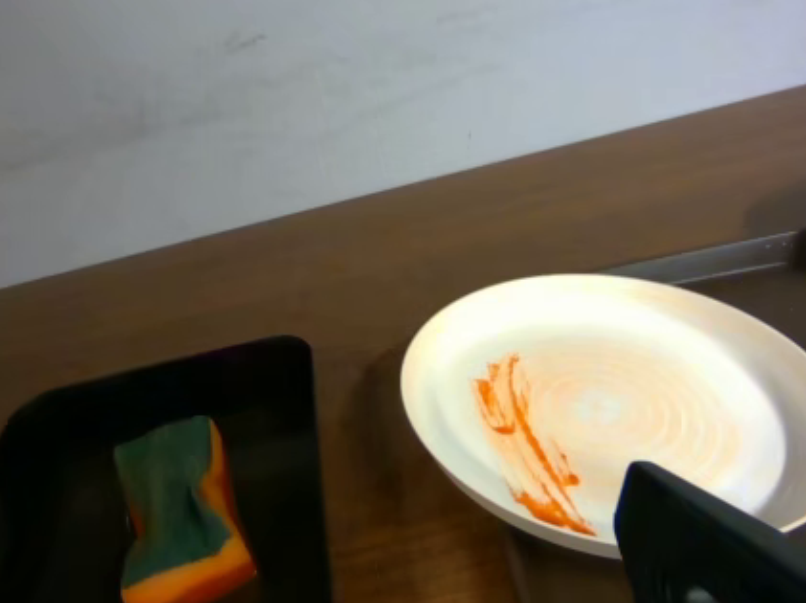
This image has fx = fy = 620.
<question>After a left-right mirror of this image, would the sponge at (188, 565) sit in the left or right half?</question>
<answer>Right</answer>
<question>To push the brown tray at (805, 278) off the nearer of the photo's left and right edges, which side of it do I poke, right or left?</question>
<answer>Left</answer>
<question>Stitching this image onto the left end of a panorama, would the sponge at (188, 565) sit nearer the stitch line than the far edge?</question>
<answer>No</answer>
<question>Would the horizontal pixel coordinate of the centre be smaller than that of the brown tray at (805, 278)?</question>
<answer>Yes</answer>
